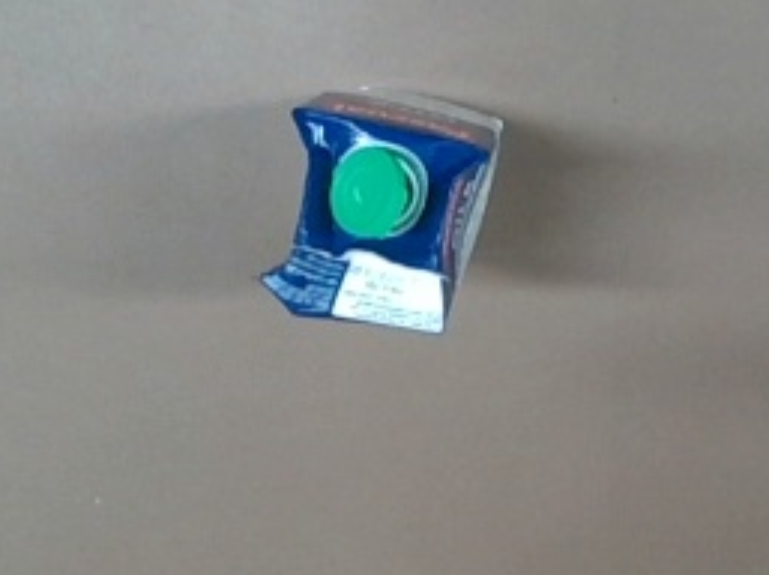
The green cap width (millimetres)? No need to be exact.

I'd say 32 mm.

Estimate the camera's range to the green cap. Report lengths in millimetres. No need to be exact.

Close to 392 mm.

